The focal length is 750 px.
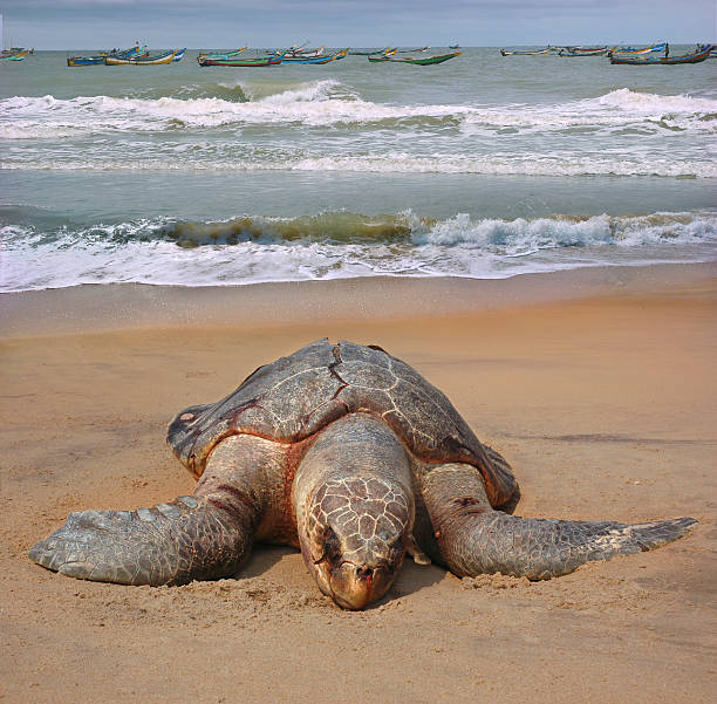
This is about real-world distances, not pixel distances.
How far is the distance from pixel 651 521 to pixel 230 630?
2198mm

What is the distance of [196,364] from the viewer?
6.70 m

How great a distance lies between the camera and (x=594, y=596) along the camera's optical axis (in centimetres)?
292

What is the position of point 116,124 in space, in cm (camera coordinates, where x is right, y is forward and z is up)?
(-830, 2566, 780)

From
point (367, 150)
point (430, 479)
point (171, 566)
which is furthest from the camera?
point (367, 150)

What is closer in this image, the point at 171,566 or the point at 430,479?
the point at 171,566

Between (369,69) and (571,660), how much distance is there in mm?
50696

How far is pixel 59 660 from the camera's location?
7.51 feet

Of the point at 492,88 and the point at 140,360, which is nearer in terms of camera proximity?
the point at 140,360

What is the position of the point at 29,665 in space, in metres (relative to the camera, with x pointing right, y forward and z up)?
(-0.98, 2.24, -0.94)

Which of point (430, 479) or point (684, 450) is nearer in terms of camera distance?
point (430, 479)

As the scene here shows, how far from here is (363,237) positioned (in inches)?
458

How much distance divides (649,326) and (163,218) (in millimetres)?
7782

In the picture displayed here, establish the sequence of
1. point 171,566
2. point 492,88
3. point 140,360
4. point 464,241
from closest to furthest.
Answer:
point 171,566 < point 140,360 < point 464,241 < point 492,88

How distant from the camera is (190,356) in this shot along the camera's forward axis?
6922mm

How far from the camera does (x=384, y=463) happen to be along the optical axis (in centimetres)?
350

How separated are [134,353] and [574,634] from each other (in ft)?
17.5

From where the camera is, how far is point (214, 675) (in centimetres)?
229

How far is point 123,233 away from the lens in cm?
1130

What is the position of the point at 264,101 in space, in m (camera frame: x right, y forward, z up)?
(-4.24, 33.62, 11.28)

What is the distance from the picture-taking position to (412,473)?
3918mm

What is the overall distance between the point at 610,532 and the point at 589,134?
21.7 metres

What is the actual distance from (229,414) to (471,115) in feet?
79.3
